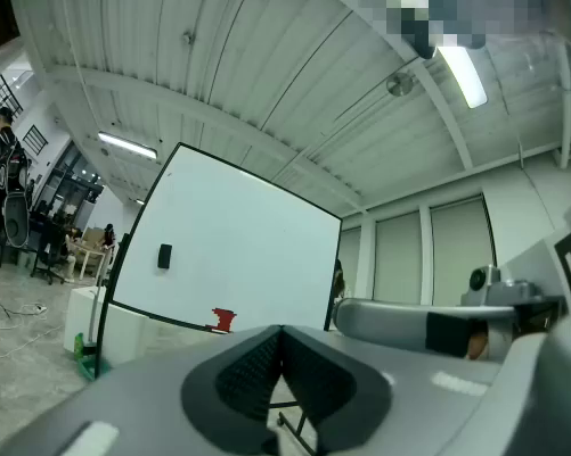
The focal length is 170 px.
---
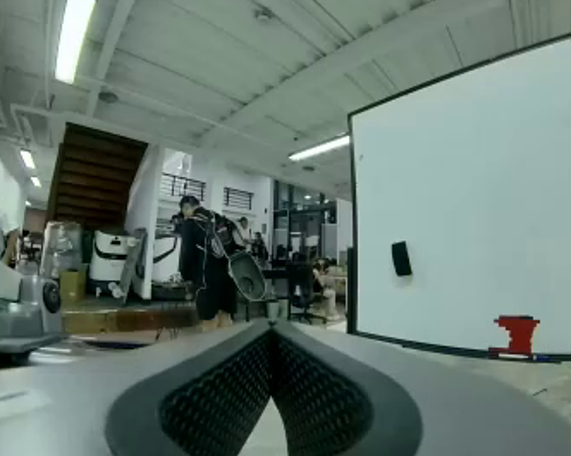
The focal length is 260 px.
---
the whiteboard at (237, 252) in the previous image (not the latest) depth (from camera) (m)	0.803
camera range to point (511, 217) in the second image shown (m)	0.555
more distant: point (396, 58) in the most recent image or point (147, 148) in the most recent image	point (147, 148) in the most recent image
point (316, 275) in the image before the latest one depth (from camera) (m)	0.979
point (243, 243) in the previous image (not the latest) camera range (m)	0.825
